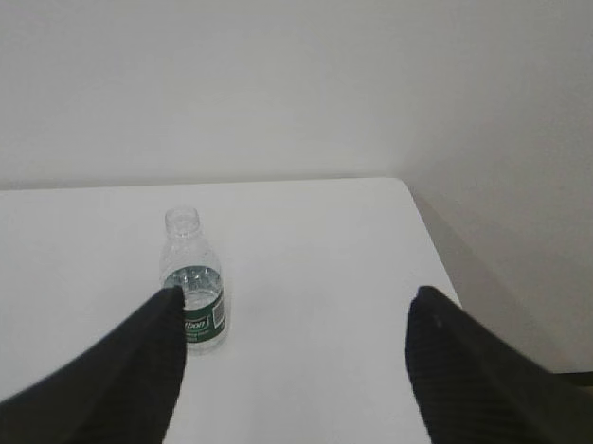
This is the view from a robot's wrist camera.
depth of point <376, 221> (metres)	0.666
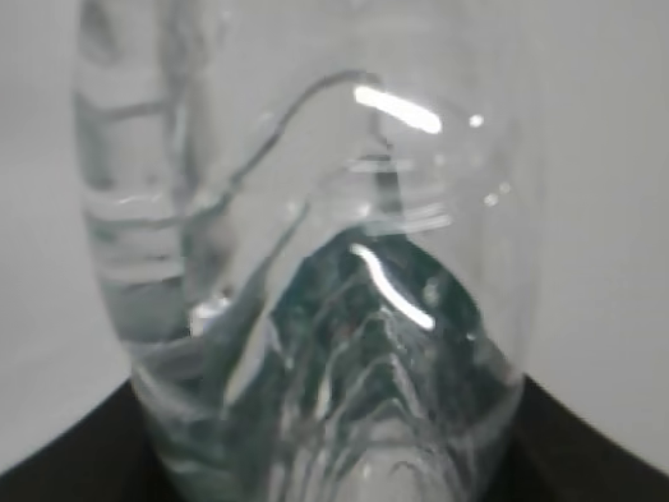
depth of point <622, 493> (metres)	0.068
